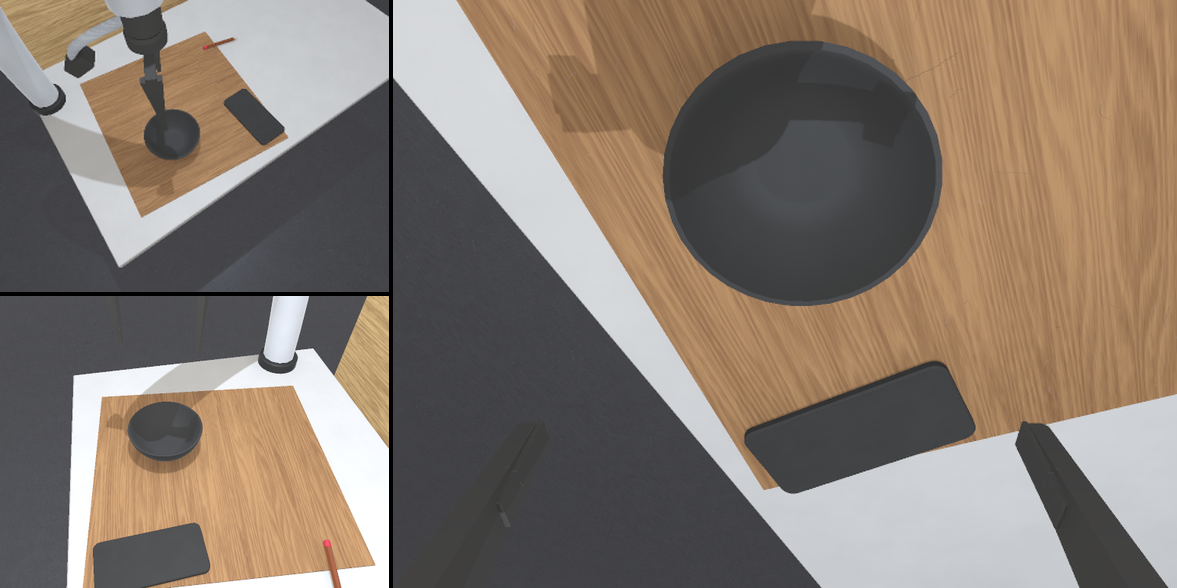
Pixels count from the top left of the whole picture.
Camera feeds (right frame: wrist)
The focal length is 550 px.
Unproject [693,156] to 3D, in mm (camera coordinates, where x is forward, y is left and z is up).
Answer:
(273, 46, 68)

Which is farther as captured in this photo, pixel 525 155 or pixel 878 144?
pixel 525 155

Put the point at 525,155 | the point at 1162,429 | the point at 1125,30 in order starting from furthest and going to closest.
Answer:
the point at 1162,429 → the point at 525,155 → the point at 1125,30

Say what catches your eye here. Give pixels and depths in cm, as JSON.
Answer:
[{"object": "bowl", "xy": [803, 173], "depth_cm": 30.2}, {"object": "phone", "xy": [863, 428], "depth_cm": 40.1}]

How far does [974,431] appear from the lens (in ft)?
1.31

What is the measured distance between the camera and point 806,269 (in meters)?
0.31

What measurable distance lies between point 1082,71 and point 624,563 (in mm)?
2321

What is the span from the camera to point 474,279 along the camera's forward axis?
1440mm

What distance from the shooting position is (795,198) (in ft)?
1.01

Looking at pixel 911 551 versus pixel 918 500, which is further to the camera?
pixel 911 551

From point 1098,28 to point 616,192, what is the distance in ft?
0.85

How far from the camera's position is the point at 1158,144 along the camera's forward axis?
0.958 ft

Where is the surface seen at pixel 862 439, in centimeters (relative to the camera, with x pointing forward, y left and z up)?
(40.7, -5.7, -10.8)

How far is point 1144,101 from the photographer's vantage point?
0.28 m

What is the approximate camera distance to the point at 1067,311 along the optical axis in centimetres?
35.1

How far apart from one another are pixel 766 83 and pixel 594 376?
149.2 cm

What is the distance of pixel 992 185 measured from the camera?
1.006 ft

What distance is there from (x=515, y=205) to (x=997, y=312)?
0.993 feet
